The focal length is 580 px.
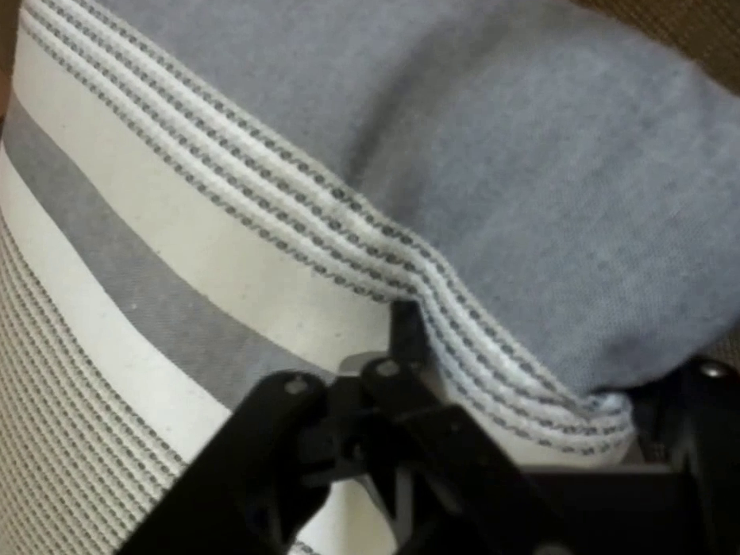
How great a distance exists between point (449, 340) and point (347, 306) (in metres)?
0.034

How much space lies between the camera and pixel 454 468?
0.086 metres

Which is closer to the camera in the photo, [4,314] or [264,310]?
[264,310]

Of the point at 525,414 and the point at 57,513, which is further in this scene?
the point at 57,513

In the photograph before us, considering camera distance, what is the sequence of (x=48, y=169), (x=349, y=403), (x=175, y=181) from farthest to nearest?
(x=48, y=169) → (x=175, y=181) → (x=349, y=403)

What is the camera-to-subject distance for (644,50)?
0.441 ft

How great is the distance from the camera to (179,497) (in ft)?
0.290

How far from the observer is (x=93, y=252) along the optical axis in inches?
8.52

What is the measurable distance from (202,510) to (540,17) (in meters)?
0.135

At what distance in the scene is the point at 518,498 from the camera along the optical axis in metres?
0.077

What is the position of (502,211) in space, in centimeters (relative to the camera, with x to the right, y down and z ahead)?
(3.2, -1.6, 13.8)

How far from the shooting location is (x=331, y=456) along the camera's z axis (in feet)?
0.383

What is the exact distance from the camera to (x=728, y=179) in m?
0.119

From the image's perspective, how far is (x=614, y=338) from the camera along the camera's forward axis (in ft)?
0.413

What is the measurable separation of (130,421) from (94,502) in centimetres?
3.8

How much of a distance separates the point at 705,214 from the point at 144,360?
177 mm

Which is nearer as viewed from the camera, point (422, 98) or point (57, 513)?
point (422, 98)

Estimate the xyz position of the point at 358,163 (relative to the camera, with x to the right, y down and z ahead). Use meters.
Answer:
(-0.003, -0.031, 0.156)

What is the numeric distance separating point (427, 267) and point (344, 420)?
0.164 ft

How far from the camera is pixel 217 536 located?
0.267ft

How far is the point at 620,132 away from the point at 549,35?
3.2 centimetres

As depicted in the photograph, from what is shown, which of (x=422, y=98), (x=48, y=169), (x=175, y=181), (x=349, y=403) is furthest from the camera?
(x=48, y=169)

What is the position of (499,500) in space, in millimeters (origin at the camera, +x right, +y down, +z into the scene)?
(17, 30, 77)
